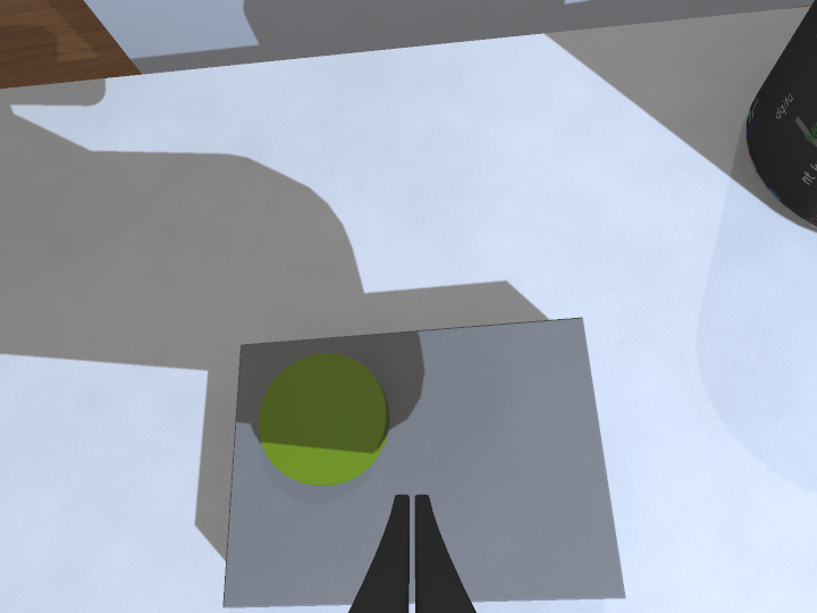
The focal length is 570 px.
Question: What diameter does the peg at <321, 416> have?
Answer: 3.4 cm

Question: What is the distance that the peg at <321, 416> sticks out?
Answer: 0.6 cm

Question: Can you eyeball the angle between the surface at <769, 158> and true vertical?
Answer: 0°

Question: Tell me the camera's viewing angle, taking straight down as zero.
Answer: 22°

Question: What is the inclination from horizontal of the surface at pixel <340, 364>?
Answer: 0°

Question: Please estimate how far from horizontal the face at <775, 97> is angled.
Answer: 90°

